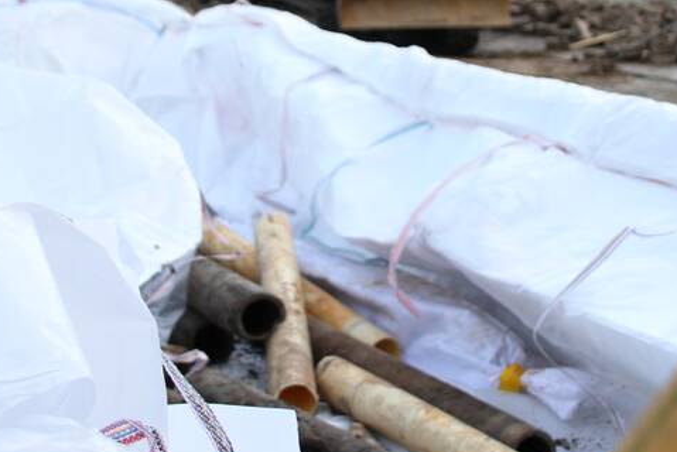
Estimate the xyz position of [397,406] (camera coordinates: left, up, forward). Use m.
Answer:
(-0.17, -0.50, 4.14)

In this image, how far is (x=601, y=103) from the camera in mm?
5113

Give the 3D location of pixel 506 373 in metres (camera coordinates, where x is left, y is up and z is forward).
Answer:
(-0.53, -0.46, 4.63)

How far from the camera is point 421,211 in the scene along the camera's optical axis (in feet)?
17.0

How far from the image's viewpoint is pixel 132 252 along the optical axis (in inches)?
177

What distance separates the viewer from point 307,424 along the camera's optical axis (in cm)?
400

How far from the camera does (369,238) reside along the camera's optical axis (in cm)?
537

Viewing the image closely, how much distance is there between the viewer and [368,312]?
5346 mm

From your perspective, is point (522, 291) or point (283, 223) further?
point (283, 223)

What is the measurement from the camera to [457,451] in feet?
12.7

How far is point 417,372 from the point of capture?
4.49m

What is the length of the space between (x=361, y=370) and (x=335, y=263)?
121cm

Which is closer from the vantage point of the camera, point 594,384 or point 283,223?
point 594,384

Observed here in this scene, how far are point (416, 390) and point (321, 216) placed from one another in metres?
1.57

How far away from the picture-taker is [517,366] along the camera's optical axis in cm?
465

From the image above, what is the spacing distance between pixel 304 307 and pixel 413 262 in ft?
1.54

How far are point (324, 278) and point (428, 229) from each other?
23.8 inches

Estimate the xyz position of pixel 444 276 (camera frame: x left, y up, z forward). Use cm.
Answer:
(-37, -18, 517)

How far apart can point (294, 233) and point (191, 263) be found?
104 cm

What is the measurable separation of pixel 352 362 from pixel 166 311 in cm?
79
